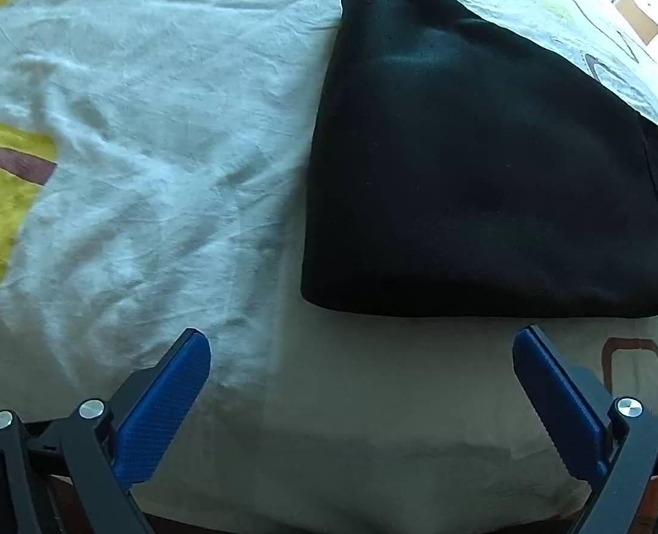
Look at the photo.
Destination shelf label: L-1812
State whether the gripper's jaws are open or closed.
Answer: The gripper's jaws are open.
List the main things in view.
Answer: Black cloth item, patterned pale sheet, blue-padded gripper fingers
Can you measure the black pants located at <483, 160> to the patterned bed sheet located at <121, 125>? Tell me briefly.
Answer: ~16.7 centimetres
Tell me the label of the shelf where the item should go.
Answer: The item should go to the shelf labelled L-1812.
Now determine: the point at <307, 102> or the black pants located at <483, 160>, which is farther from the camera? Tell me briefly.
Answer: Probably the point at <307, 102>.
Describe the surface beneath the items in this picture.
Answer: It is a wrinkled, light-coloured sheet with some coloured printed patterns.
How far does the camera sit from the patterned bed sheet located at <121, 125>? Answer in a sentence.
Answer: It's roughly 15.0 centimetres from the lens.
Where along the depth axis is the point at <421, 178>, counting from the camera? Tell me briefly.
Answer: 12.6 centimetres or so.
